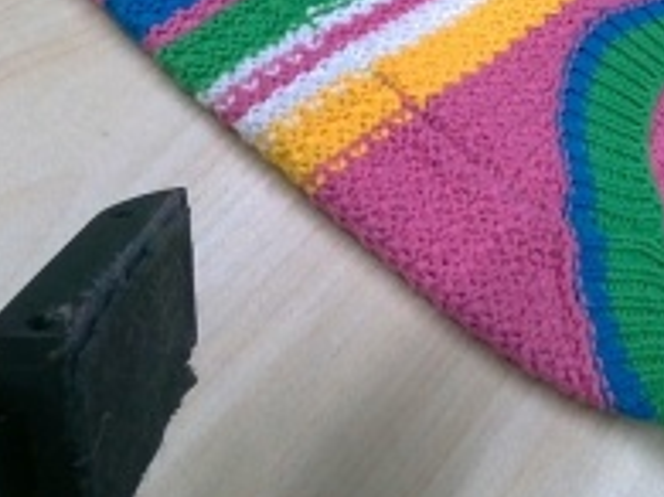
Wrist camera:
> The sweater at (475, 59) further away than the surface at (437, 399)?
yes
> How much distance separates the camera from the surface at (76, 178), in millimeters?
150
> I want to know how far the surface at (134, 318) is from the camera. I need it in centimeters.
8.2
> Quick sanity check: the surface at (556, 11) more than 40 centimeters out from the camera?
no
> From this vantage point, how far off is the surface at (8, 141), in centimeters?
15.2
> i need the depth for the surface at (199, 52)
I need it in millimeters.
160
